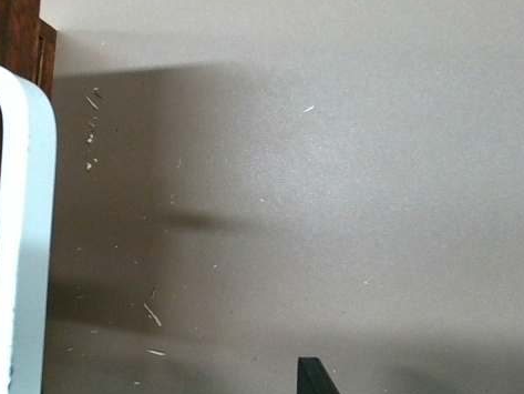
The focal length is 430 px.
From the wrist camera, does the handle at column 21, row 271 show up left or right of the gripper?
The handle at column 21, row 271? left.
In the wrist-mounted camera's picture, how far above or below the tool's aim does the handle at column 21, row 271 appear?
I'd say 0.051 meters up.
